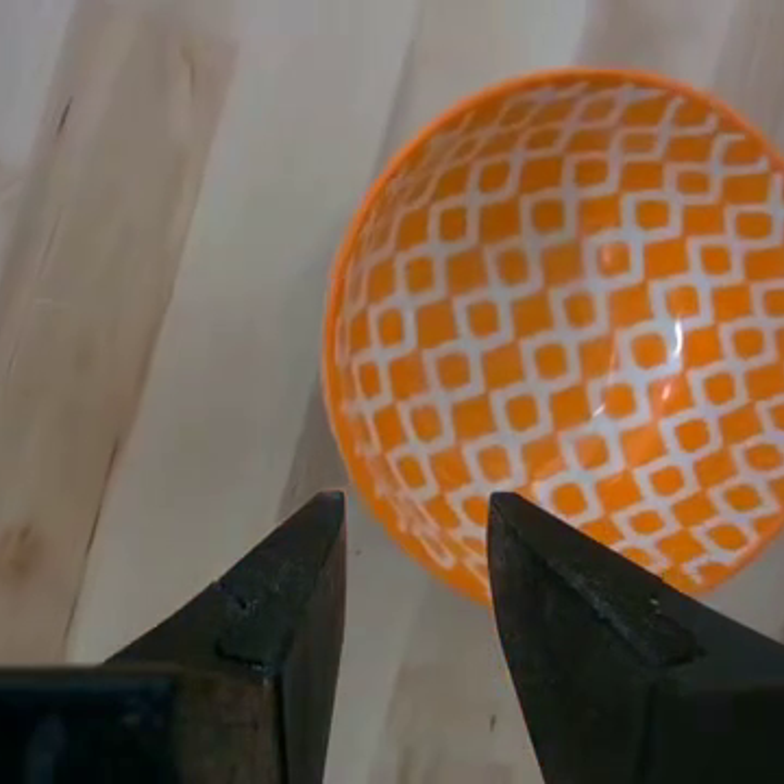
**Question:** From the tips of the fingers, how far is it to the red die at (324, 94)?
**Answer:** This image doesn't seem to have a red die in it.

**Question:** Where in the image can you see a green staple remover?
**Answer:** I can't answer that: there isn't a green staple remover in the photo.

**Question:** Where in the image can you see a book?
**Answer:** I can't find the book in this picture.

